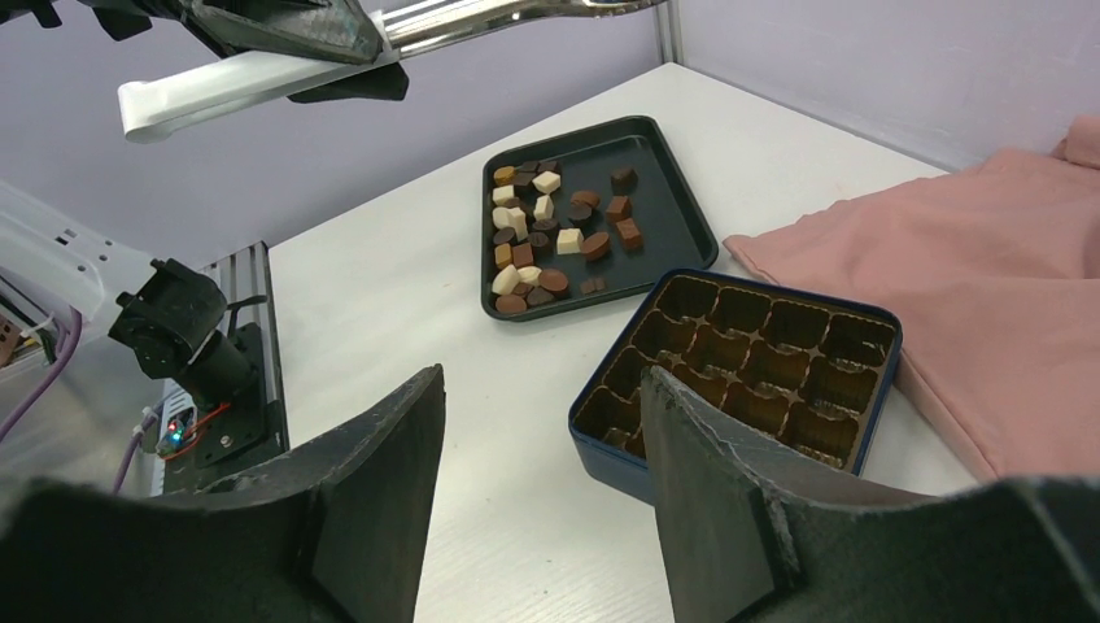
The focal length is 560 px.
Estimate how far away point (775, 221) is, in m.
0.58
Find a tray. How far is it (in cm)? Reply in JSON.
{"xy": [616, 143], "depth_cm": 77.0}
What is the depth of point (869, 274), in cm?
46.0
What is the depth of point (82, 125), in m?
0.68
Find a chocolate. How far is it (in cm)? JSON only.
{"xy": [597, 243], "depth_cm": 59.7}
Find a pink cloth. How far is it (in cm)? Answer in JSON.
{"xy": [964, 249], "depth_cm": 43.8}
